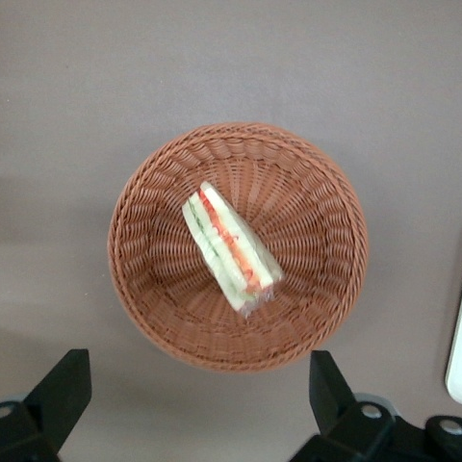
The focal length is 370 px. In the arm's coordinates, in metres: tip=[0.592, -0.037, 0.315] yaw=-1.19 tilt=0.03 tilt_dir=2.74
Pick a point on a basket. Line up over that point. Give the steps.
Basket: pixel (295, 197)
Going straight down, the gripper lands at: (221, 247)
Offset right in the picture ≈ 0.086 m
Offset up in the picture ≈ 0.043 m
Picture right, in the arm's axes = (cos(yaw), sin(yaw)) = (cos(-1.19), sin(-1.19)) = (0.372, -0.928)
Picture up, in the arm's axes = (-sin(yaw), cos(yaw)) = (0.928, 0.372)
Move = offset right × picture right + offset up × picture up = 0.086 × (0.372, -0.928) + 0.043 × (0.928, 0.372) = (0.072, -0.064) m
New position = tip + move = (0.592, -0.037) + (0.072, -0.064) = (0.664, -0.101) m
Distance to move = √(0.072² + (-0.064)²) = 0.096 m
Lined up before the move (within 0.02 m)? 0.096 ≥ 0.02, so no
